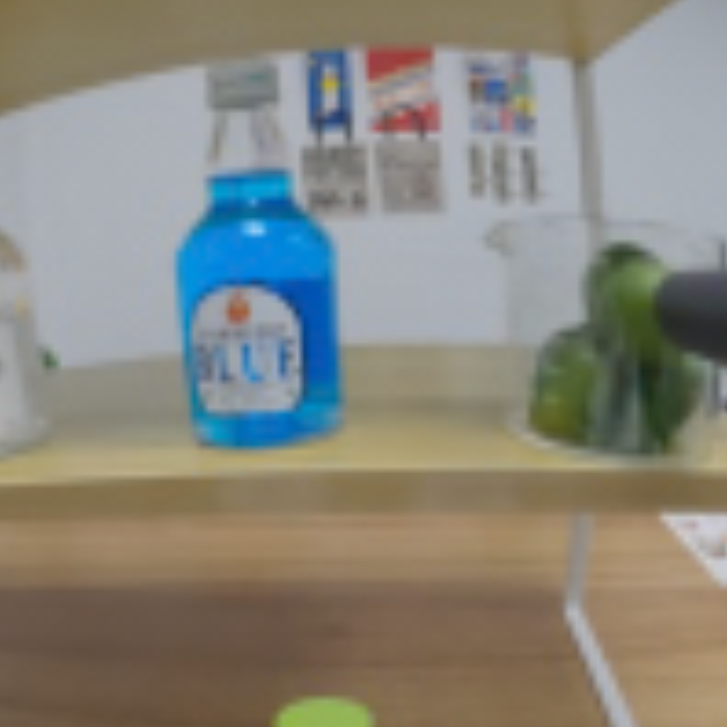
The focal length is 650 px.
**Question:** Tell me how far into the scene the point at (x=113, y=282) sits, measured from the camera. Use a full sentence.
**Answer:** From the viewpoint of this photo, the point at (x=113, y=282) is 77.0 in away.

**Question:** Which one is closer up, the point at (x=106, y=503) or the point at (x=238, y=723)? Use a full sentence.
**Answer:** Between the point at (x=106, y=503) and the point at (x=238, y=723), the one more in the foreground is the point at (x=106, y=503).

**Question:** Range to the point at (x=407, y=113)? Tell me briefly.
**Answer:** The camera depth at the point at (x=407, y=113) is 73.5 in.

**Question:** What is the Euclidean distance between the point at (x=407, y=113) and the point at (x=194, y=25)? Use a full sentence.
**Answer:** The distance of the point at (x=407, y=113) from the point at (x=194, y=25) is about 69.0 in.

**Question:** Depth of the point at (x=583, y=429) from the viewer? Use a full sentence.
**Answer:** The z-distance from the camera to the point at (x=583, y=429) is 5.5 in.

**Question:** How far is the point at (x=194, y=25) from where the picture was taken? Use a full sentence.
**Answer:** The distance from the camera to the point at (x=194, y=25) is 9.6 in.

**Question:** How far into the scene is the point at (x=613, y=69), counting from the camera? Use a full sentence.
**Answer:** In camera coordinates, the point at (x=613, y=69) has a depth of 71.8 in.

